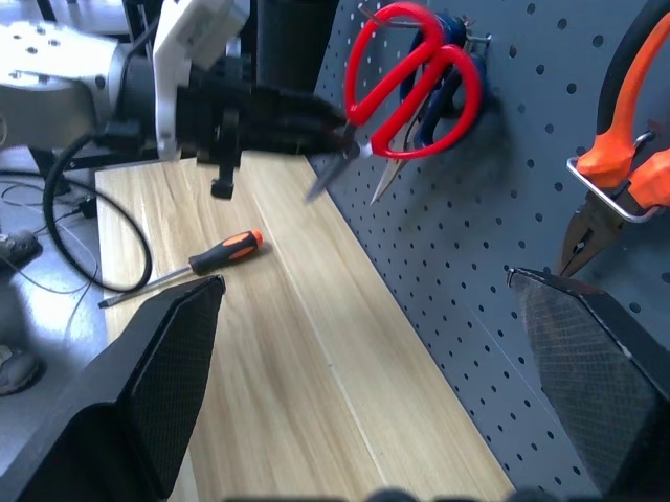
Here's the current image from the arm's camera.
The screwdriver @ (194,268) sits 44.7 cm from the camera.
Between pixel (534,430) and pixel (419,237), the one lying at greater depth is pixel (419,237).
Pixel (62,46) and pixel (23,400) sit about 110.4 cm from each other.
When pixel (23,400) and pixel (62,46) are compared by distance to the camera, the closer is pixel (62,46).
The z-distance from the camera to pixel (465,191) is 30.9 cm.
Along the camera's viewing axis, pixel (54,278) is 126.5 cm out.
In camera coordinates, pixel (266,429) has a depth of 34.4 cm.
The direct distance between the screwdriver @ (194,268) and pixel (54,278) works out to 108.4 cm.
